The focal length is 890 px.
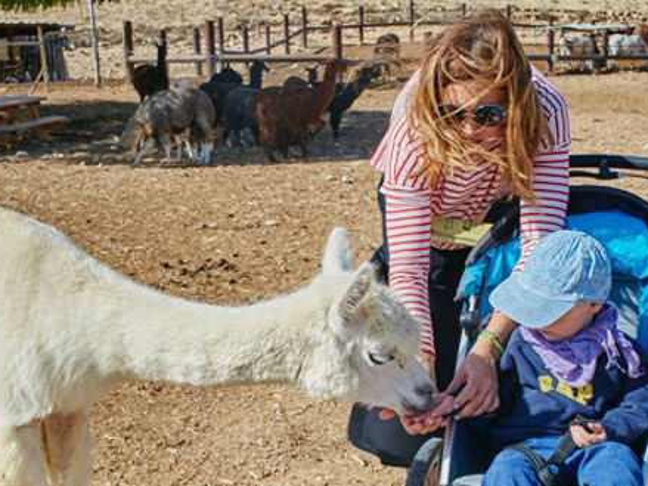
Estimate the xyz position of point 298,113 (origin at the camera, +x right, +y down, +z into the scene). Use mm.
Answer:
(-352, -1819, 12508)

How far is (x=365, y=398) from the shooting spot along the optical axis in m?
2.76

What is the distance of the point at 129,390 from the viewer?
4757 mm

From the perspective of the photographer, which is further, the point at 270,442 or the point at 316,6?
the point at 316,6

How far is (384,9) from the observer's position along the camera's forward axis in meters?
42.3

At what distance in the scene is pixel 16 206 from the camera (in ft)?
27.9

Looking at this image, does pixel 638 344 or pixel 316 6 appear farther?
pixel 316 6

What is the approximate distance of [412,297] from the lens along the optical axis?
2.83 meters

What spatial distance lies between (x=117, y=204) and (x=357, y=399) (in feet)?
21.0

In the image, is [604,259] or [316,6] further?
[316,6]

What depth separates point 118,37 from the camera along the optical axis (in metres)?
37.0

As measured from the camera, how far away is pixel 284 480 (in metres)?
3.99

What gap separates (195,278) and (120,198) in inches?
115

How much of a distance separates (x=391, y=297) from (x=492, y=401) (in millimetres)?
452

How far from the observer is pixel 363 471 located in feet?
13.4

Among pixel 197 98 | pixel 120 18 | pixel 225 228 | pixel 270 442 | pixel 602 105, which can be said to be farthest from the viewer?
pixel 120 18

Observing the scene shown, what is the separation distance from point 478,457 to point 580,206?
100 cm

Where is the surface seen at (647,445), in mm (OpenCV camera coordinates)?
(955, 597, 2639)

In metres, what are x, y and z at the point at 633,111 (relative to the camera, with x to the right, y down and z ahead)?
(5.58, -2.37, 16.08)

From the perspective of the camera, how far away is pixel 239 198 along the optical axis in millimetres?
9148

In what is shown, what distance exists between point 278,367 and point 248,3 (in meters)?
45.2

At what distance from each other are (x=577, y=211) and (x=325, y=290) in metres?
1.11

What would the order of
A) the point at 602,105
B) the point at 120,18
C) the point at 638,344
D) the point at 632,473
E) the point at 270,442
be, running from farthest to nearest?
1. the point at 120,18
2. the point at 602,105
3. the point at 270,442
4. the point at 638,344
5. the point at 632,473
